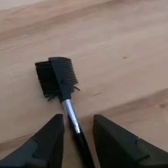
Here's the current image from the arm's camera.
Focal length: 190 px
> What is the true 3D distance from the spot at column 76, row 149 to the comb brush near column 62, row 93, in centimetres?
~3.2 centimetres
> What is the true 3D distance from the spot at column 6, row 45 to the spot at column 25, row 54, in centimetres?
~1.4 centimetres
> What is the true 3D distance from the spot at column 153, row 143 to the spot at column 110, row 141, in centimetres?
~4.0 centimetres
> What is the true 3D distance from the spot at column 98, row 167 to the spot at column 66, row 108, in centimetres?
~3.6 centimetres
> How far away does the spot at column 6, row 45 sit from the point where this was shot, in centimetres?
~11.6 centimetres
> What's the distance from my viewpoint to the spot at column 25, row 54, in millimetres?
~116 millimetres
